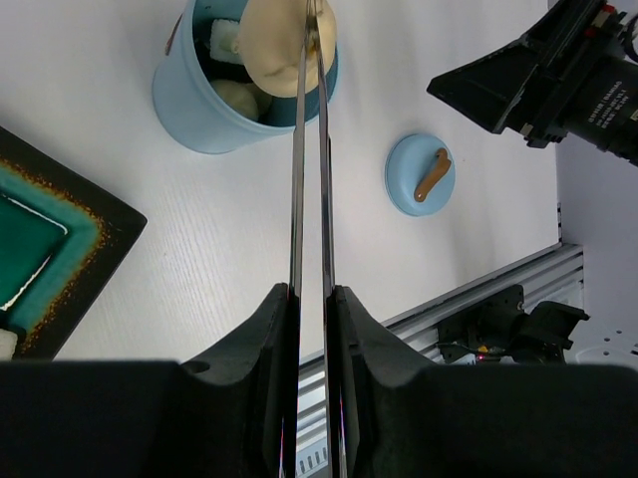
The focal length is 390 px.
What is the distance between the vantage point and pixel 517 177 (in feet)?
2.095

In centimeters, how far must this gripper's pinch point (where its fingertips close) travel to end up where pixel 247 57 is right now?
14.2

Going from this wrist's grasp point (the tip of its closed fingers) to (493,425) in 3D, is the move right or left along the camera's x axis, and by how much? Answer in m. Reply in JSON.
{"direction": "right", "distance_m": 0.016}

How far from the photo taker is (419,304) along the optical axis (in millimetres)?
554

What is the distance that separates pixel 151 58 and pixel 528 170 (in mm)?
592

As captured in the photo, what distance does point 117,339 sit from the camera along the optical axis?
1.177 ft

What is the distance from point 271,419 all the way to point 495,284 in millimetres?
631

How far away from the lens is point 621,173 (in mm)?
679

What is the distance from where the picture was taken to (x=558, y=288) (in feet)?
2.429

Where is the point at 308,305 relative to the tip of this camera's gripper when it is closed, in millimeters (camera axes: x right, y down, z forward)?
(-12, 55, 311)

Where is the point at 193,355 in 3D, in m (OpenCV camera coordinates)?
(-0.130, 0.115, 0.397)

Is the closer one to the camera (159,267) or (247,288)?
(159,267)

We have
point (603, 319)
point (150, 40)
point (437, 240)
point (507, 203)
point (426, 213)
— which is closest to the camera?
point (150, 40)

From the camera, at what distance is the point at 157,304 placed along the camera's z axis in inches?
14.71

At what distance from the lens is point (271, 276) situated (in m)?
0.432

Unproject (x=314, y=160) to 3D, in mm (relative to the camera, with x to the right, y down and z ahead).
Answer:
(-7, -93, 441)

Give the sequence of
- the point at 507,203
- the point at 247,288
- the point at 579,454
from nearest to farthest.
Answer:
the point at 579,454 → the point at 247,288 → the point at 507,203

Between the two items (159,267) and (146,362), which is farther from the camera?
(159,267)

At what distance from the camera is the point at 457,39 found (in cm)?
53.6

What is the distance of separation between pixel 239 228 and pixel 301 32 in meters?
0.241

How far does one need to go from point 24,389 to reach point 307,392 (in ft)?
1.545

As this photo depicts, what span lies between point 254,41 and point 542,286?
70.0 cm

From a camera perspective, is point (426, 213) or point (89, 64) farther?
point (426, 213)

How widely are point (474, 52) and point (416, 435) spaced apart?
628mm

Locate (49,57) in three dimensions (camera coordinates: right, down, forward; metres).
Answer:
(-0.219, -0.150, 0.310)

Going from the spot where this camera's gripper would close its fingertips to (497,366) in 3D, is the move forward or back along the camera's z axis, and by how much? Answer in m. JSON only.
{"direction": "back", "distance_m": 0.115}

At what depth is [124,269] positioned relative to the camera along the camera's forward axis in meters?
0.356
